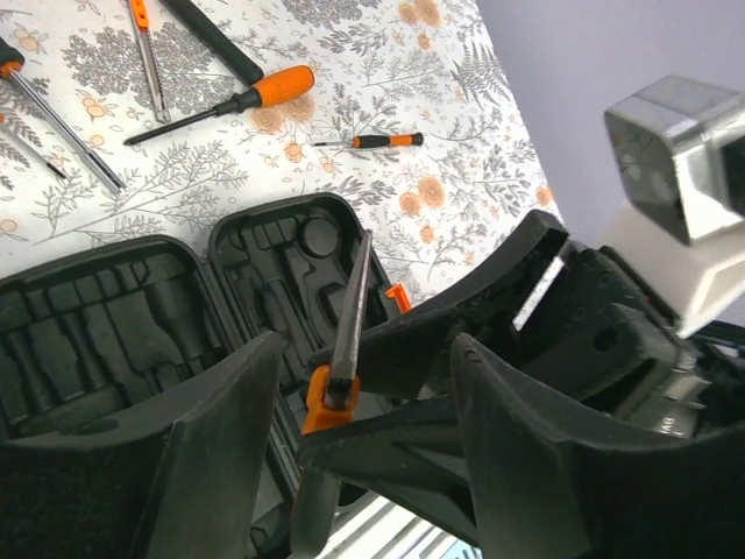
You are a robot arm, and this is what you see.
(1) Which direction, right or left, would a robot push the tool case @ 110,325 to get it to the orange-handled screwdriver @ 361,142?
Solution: Right.
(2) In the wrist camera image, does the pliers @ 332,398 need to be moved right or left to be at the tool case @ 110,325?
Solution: Left.
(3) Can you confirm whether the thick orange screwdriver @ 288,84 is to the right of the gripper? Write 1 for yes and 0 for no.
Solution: 0
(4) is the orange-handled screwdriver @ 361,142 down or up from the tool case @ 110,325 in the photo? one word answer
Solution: Up.
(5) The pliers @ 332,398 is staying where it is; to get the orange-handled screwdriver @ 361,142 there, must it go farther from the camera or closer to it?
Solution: Closer.
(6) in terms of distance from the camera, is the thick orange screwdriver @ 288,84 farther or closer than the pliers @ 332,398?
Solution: Farther.
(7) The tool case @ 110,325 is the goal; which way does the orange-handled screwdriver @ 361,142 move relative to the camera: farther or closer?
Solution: Closer.
